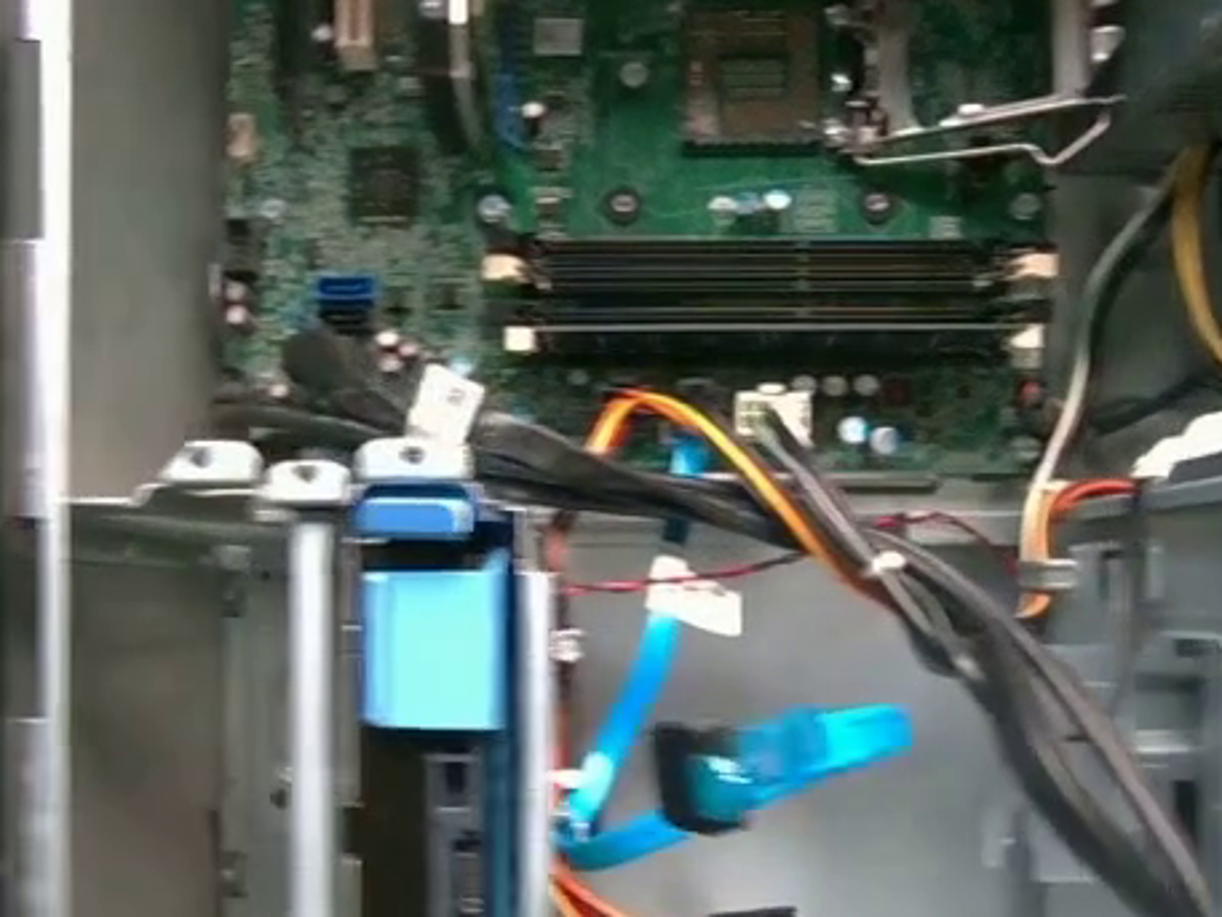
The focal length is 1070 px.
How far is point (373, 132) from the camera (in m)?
0.317
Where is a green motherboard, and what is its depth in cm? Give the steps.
Location: (576, 215)
Endpoints: (228, 205), (1046, 205)
Apparent size = 1046 − 228 = 818 px
True size ≈ 24.2 cm
Distance from the camera = focal length × true size ÷ apparent size = 1070 × 24.2 ÷ 818 = 31.7 cm
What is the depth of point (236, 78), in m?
0.318
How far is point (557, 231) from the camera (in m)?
0.315
